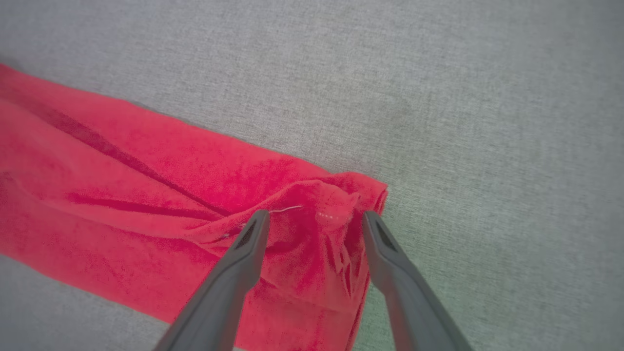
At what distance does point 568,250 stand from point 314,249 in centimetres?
14.1

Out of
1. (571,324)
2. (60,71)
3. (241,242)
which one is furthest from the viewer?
(60,71)

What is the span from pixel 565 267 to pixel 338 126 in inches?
5.89

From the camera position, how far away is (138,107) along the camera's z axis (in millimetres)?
159

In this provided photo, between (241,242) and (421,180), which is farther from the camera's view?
(421,180)

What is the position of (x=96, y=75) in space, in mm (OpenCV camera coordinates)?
(-160, -87, 171)

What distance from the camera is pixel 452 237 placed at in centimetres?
13.1

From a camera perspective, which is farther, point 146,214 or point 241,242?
point 146,214

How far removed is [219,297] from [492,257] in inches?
5.44

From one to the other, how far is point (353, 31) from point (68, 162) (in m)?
0.21

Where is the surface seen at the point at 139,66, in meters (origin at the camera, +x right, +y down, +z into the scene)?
(-0.124, -0.091, 0.169)

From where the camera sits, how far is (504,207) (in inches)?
5.18

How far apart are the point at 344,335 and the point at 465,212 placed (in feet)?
0.31

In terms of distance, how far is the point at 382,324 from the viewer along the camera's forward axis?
0.13 m

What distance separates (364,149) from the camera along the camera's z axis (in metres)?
0.14

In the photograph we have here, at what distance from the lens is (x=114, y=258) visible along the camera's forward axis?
0.477 feet

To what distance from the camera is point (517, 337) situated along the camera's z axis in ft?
0.40

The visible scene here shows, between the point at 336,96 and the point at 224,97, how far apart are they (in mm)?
73

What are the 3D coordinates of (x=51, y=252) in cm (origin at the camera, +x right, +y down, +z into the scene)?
(-17.1, 3.9, 14.9)

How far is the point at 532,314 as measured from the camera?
0.12m

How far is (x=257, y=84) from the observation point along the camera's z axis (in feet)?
0.51

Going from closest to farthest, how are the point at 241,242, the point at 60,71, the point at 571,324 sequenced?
the point at 241,242, the point at 571,324, the point at 60,71
